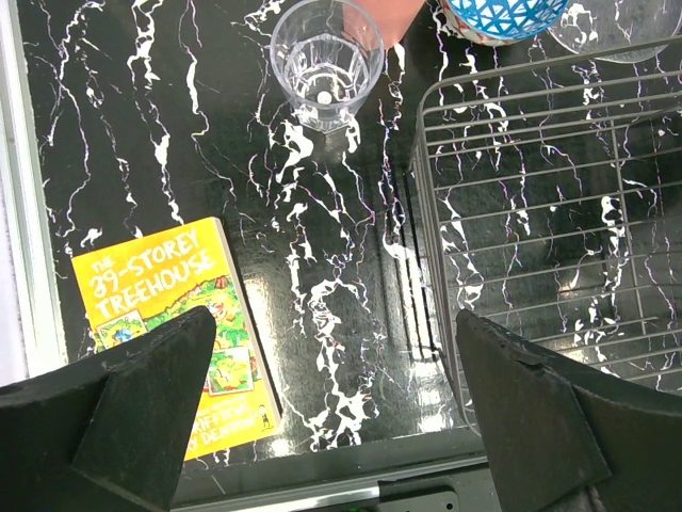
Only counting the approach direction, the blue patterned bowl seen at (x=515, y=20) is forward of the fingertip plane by 12.3 in.
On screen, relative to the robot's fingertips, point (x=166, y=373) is lower.
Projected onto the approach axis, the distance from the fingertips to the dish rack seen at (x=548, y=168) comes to 9.8 in.
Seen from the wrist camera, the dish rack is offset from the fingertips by 7.9 in to the right.
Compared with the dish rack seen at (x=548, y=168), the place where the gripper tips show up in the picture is lower.
